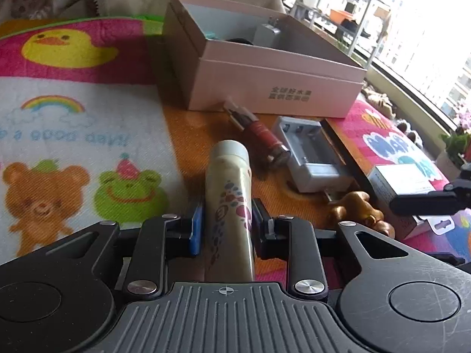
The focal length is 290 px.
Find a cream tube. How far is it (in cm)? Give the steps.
Pixel: (229, 208)
Edges: (205, 212), (251, 210)
Size in pixels = √((251 - 205)² + (212 - 210)²) = 46 px
True size ≈ 2.0 cm
Distance from the camera = focal length × true size / size in pixels = 290 × 2.0 / 46 = 12.6 cm
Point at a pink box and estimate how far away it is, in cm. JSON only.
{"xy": [262, 83], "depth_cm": 25.0}
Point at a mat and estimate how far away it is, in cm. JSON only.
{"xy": [35, 129], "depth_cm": 17.1}
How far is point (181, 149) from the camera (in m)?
0.205
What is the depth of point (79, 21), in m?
0.351
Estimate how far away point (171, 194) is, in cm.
17.1
